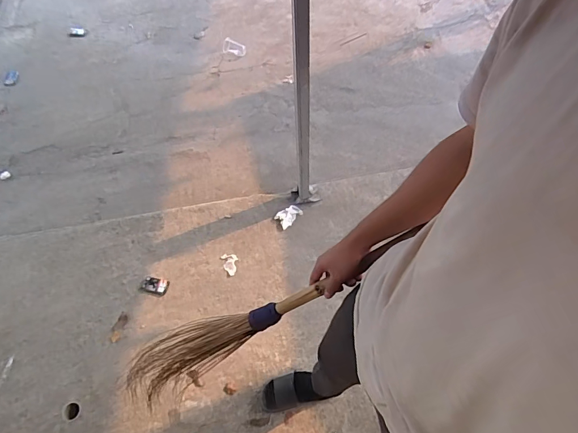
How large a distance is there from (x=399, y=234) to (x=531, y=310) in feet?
1.35

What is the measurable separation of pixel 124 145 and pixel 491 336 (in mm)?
2005

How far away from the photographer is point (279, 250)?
5.261ft

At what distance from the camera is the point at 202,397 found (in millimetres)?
1323

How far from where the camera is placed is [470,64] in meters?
2.16

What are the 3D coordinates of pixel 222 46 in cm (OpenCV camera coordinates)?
(-39.7, -102.4, 230.8)

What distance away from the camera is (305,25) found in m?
1.04

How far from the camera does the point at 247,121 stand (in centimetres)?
200.5

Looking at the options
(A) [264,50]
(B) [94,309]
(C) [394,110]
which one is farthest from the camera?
(A) [264,50]

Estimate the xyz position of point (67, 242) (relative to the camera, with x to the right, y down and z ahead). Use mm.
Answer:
(-951, 111, 1651)

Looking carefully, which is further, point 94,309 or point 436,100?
point 436,100

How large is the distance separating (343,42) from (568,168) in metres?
2.40

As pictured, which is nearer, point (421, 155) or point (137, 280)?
point (137, 280)

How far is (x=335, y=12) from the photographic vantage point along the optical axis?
249.3 centimetres

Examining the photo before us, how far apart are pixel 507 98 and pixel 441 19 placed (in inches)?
103.81

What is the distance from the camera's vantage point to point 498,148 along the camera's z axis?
0.27 m

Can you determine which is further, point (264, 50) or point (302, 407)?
point (264, 50)

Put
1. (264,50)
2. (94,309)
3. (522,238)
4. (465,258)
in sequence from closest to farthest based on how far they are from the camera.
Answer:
1. (522,238)
2. (465,258)
3. (94,309)
4. (264,50)

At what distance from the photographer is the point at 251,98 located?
2099 mm

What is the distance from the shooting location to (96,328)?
4.774ft

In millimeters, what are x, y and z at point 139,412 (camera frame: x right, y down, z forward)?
(-505, 664, 1298)

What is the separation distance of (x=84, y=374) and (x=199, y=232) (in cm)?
66.5

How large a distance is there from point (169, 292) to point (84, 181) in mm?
787
